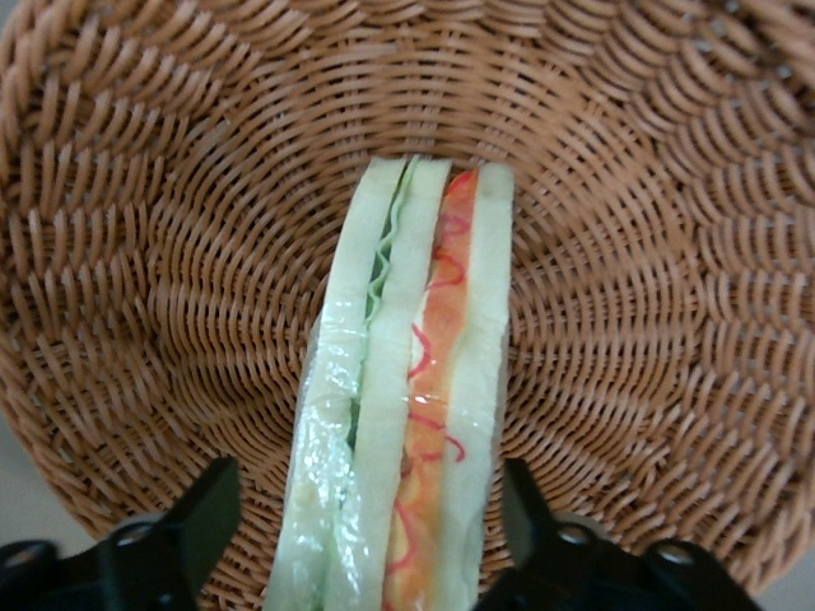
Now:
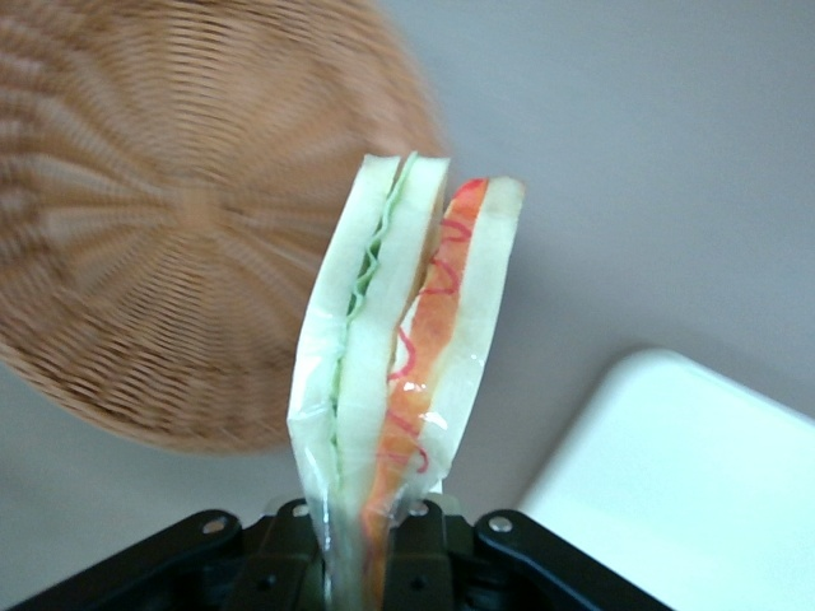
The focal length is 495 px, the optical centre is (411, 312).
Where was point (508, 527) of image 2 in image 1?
on the gripper
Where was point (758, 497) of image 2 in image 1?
out of view
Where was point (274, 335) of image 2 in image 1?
hidden
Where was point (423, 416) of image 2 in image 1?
moved
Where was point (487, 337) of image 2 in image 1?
moved
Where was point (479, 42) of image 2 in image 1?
out of view
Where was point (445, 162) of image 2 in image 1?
moved
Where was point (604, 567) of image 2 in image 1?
on the gripper
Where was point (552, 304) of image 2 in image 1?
out of view
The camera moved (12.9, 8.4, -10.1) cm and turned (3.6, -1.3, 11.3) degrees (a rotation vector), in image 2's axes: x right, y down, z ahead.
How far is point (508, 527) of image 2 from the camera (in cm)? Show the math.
In image 1: it moves with the camera, so can't triangulate
Depth ≈ 10.7 cm
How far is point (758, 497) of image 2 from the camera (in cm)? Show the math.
In image 1: out of view, so can't triangulate
Depth ≈ 34.5 cm
